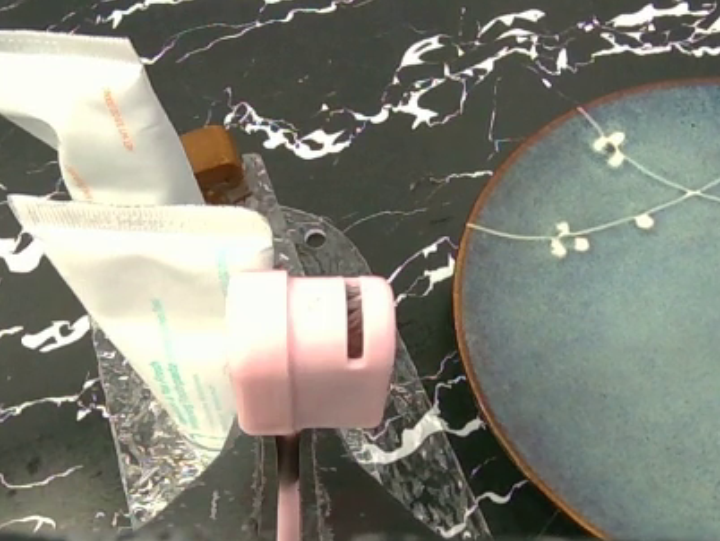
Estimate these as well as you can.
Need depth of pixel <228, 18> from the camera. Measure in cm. About 39.5 cm.
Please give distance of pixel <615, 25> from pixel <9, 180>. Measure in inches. Best guess: 12.5 in.
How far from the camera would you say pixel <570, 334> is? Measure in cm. Roughly 28.7 cm.
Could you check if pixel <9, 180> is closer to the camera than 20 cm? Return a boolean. False
